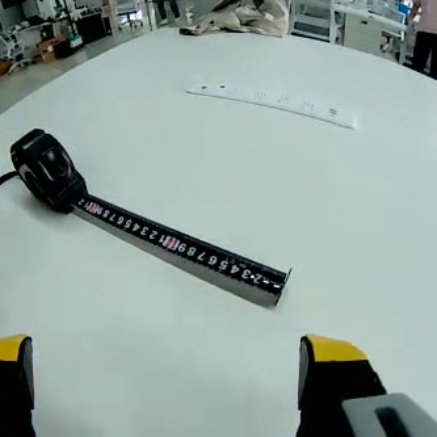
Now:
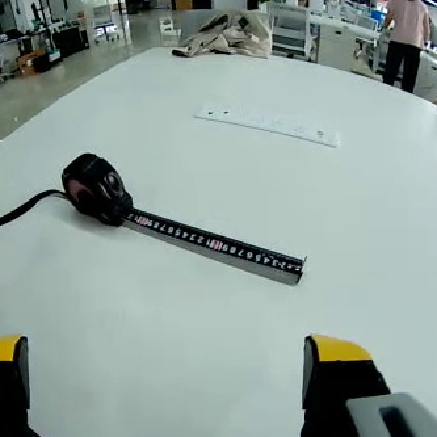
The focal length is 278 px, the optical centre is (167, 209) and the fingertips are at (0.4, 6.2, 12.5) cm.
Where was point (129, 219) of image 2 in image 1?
[79, 206]
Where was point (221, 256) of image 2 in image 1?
[178, 260]
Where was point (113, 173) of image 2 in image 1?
[55, 150]
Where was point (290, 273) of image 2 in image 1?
[266, 292]
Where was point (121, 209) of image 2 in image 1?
[70, 193]
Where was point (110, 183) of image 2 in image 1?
[50, 160]
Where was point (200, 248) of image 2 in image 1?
[152, 247]
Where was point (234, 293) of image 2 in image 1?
[200, 307]
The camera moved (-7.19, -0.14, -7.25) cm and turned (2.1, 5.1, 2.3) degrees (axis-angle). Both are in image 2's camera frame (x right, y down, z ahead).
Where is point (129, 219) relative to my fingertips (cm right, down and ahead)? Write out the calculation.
Same point in image 1: (79, 206)
Lens distortion: small
Without the rotation = (79, 206) rotated by (-2.1, -5.1, -2.3) degrees = (51, 220)
Shift in x = 51 - 129 = -78 px
Pixels from centre = 51 - 167 = -116 px
Depth = (focal length × move right - pixels from centre × move ahead) / shift = (278 × (-7.19) - (-116) × (-7.25)) / (-78) = (-1998.82 - 841) / (-78) = -2839.82 / (-78) = 36.4 cm
Right of the camera = (x - centre x) × depth / focal length = (129 - 167) × 36.4 / 278 = -5.0 cm
Down from the camera = (y - centre y) × depth / focal length = (219 - 209) × 36.4 / 278 = 1.3 cm
From the fingertips = (right, down, depth) - fingertips = (-5.0, 1.3, 36.4) - (0.4, 6.2, 12.5) = (-5.4, -4.9, 23.9) cm
Between the fingers? no
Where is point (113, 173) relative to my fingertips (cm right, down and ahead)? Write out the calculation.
Same point in image 1: (55, 150)
Lens distortion: large, but it mostly cancels out here
Without the rotation = (55, 150) rotated by (-2.1, -5.1, -2.3) degrees = (24, 164)
Shift in x = 24 - 113 = -89 px
Pixels from centre = 24 - 167 = -143 px
Depth = (focal length × move right - pixels from centre × move ahead) / shift = (278 × (-7.19) - (-143) × (-7.25)) / (-89) = (-1998.82 - 1036.75) / (-89) = -3035.57 / (-89) = 34.1 cm
Right of the camera ≈ -6.8 cm
Down from the camera ≈ -4.5 cm
From the fingertips = (right, down, depth) - fingertips = (-6.8, -4.5, 34.1) - (0.4, 6.2, 12.5) = (-7.2, -10.7, 21.6) cm
Between the fingers? no
